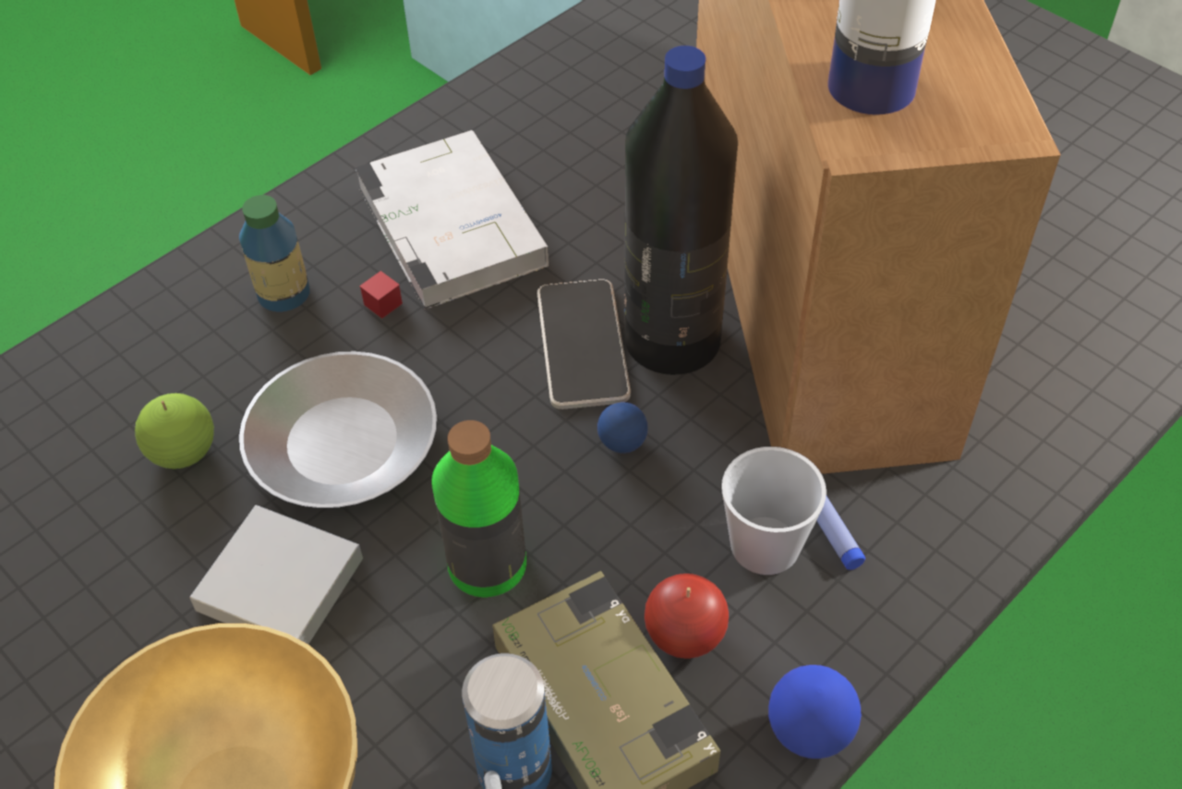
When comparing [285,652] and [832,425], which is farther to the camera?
[832,425]

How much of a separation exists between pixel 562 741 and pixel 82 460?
19.72 inches

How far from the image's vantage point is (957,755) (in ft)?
6.203

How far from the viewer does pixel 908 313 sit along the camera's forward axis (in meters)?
0.988

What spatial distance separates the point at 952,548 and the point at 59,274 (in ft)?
6.369

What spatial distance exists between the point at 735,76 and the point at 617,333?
0.250 metres

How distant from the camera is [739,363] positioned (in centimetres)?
121.4

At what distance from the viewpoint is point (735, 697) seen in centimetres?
101.0

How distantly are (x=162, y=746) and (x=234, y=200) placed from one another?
1810 millimetres

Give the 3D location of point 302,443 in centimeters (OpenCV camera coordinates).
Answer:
(-24.8, 4.2, 116.1)

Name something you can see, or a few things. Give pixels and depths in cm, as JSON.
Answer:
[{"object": "ball", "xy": [622, 428], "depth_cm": 112.2}, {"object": "box", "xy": [608, 693], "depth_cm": 97.4}]

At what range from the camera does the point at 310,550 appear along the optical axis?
3.517 ft

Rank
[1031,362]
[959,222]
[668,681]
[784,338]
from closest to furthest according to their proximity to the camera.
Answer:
[959,222]
[668,681]
[784,338]
[1031,362]

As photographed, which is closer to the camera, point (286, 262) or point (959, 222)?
point (959, 222)

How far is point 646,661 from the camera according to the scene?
0.989m

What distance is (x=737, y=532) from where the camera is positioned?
3.406 ft

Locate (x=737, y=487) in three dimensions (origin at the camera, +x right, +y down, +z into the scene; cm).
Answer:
(11.5, 7.3, 106.6)

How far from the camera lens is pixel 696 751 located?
94.5 centimetres
